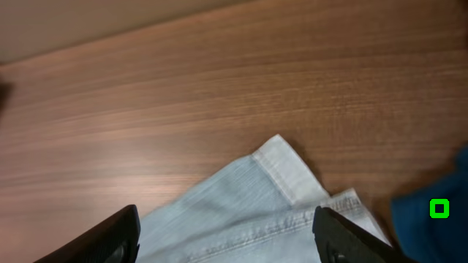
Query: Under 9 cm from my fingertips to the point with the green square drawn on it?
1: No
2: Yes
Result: 1: No
